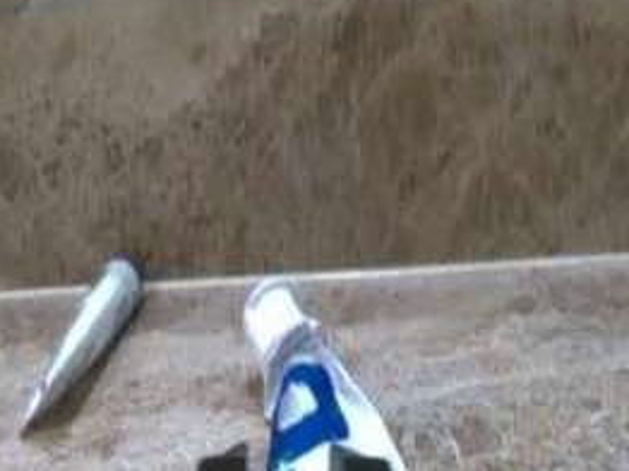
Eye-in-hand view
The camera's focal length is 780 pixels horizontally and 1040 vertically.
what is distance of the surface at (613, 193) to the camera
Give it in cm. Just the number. 42.6
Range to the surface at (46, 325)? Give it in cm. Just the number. 39.4
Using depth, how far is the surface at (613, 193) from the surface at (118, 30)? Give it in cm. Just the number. 26.8
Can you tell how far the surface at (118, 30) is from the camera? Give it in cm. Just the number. 39.5
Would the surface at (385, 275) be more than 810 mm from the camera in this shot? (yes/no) no
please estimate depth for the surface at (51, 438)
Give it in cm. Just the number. 31.5
